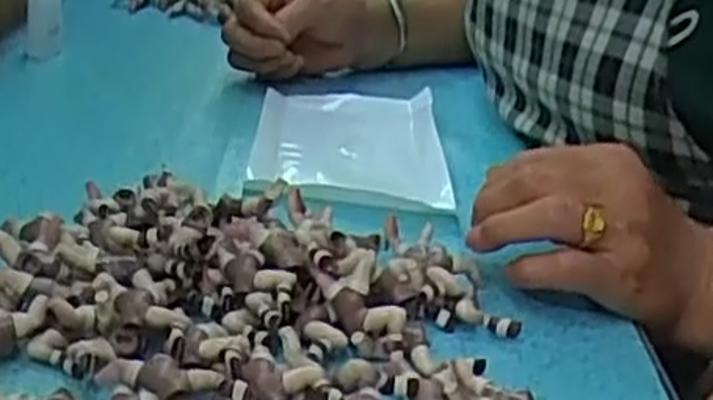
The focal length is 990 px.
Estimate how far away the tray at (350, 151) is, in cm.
64.1
